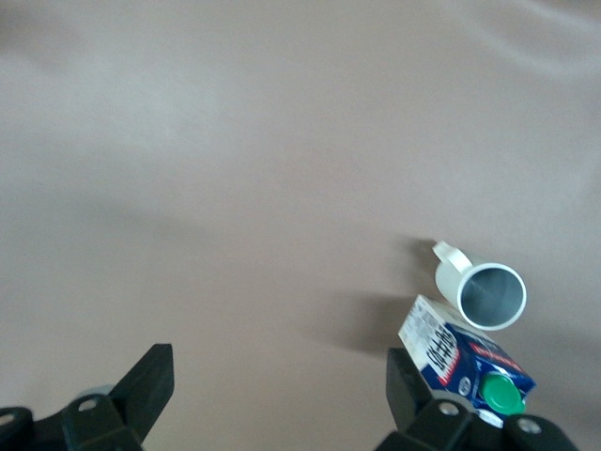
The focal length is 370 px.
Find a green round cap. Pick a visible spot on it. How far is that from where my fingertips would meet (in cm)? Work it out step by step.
Where the fingertips would meet: pixel (280, 367), depth: about 16.4 cm
Green round cap: pixel (498, 389), depth: about 34.2 cm
Ahead = object depth - fingertip depth = 34.2 - 16.4 = 17.8 cm
Right of the fingertips: about 19.5 cm
Down from the fingertips: about 9.0 cm
Distance = sqrt(ahead^2 + right^2 + down^2) = sqrt(17.8^2 + 19.5^2 + 9.0^2) = 27.9 cm
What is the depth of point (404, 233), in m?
0.529
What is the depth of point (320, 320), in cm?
55.3
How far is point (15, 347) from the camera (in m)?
0.582
